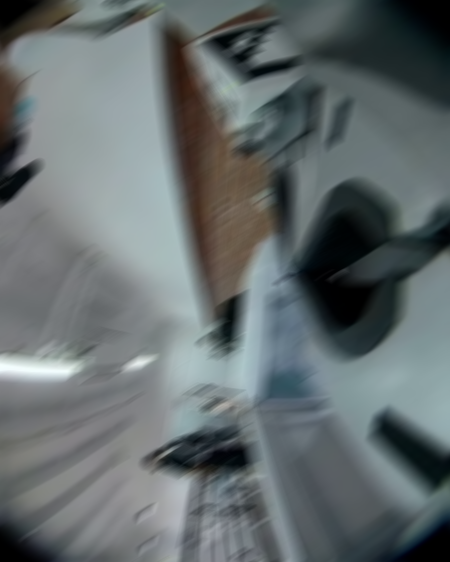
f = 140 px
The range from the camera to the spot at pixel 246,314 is 47.5 centimeters.
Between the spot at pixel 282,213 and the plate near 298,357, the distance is 50.5 centimeters.
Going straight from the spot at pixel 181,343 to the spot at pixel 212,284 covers 328.4 centimeters.
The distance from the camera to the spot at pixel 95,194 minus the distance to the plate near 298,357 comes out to 23.6 centimeters.
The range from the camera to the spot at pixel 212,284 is 207.6 centimeters.
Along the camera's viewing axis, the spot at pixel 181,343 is 441.6 centimeters out.
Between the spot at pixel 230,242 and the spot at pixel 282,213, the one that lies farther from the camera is the spot at pixel 230,242.
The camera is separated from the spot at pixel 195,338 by 453.1 centimeters.
